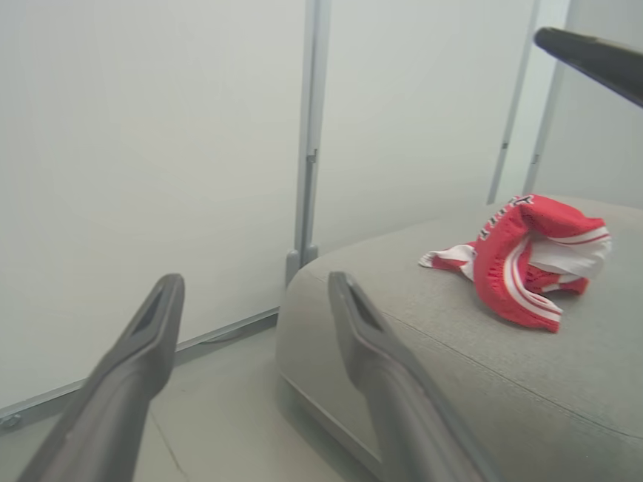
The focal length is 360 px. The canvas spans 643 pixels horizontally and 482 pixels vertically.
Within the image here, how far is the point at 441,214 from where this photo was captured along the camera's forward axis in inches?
55.14

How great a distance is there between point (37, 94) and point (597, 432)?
29.61 inches

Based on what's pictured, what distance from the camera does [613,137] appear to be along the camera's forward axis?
3.830 feet

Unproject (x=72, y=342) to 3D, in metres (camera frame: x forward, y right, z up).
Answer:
(0.601, -0.453, -0.189)

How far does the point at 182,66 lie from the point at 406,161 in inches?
29.57

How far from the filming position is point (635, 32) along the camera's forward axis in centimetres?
108.8

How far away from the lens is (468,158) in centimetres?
140.8

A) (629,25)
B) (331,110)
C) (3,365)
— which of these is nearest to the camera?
(3,365)

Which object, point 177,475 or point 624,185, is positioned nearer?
point 177,475

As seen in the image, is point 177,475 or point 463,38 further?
point 463,38

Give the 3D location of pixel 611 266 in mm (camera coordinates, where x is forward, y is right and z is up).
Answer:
(628, 450, -39)

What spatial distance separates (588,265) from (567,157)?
1005mm

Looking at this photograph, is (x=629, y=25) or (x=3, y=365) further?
(x=629, y=25)

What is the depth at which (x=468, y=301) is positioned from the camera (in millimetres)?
509

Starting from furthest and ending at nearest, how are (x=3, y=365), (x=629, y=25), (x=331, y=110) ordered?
(x=629, y=25), (x=331, y=110), (x=3, y=365)

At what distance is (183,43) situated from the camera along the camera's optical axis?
1.848 feet

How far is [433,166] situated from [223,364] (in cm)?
90.6

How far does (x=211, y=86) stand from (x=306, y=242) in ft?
1.507

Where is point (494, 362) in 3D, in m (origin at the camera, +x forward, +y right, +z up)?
(0.430, 0.187, -0.133)

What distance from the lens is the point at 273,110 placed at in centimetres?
74.6

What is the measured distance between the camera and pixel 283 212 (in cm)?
87.1

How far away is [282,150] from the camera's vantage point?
0.802 m

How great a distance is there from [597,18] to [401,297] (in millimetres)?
1211
